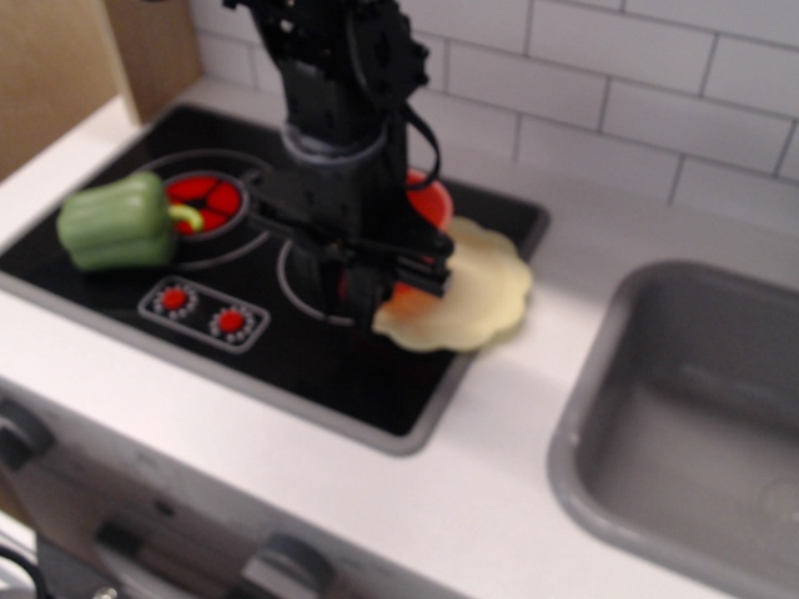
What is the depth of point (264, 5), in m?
0.205
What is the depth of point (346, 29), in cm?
23.7
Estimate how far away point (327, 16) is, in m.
0.225
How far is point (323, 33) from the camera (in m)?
0.229
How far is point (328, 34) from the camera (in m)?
0.231
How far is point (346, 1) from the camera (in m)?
0.229
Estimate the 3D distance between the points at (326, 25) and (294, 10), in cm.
1.9
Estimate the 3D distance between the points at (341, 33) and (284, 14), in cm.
3.2
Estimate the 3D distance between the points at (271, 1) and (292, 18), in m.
0.008
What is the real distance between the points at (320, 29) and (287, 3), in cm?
1.8
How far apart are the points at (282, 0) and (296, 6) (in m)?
0.004
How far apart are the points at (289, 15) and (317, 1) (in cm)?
1.2
